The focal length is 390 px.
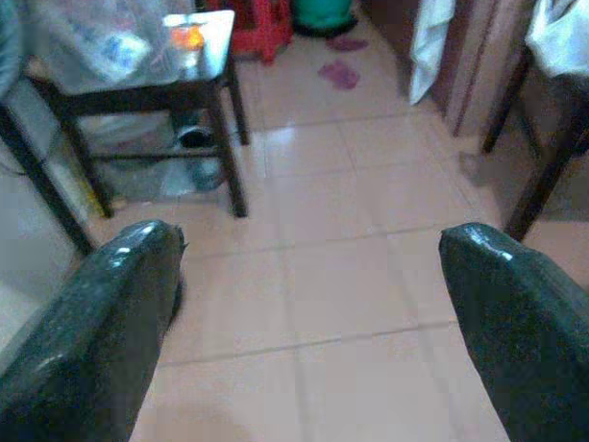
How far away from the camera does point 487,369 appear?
8.1 cm

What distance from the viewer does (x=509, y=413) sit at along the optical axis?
75 millimetres

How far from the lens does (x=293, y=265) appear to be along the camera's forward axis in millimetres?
955

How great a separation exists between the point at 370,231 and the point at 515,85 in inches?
21.15

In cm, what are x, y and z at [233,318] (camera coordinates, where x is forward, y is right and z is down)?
(87.6, -13.6, 22.0)

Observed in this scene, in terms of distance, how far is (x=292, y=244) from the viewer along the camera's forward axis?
99.6 centimetres

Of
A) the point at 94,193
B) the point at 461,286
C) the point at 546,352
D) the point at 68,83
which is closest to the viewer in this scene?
the point at 546,352

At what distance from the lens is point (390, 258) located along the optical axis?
0.95 m

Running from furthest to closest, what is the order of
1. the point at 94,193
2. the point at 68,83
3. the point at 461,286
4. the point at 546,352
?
the point at 94,193, the point at 68,83, the point at 461,286, the point at 546,352

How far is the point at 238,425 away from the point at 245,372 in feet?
0.33

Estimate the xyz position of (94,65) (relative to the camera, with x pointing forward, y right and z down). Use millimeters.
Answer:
(743, -384, -298)

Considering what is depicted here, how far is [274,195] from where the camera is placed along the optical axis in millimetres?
1118

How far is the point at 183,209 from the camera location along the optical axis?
109.9 cm

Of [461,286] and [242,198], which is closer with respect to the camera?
[461,286]

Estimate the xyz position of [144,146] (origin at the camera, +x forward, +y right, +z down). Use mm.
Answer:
(989, -382, -189)

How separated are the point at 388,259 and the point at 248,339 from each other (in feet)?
1.26

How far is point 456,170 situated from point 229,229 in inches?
26.93

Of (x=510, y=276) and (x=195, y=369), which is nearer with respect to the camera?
(x=510, y=276)

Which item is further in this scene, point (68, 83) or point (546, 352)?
point (68, 83)

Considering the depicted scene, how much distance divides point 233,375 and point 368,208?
0.55m

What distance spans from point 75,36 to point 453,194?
957mm

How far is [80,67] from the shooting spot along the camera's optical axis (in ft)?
2.45

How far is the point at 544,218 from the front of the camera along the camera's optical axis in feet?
3.31
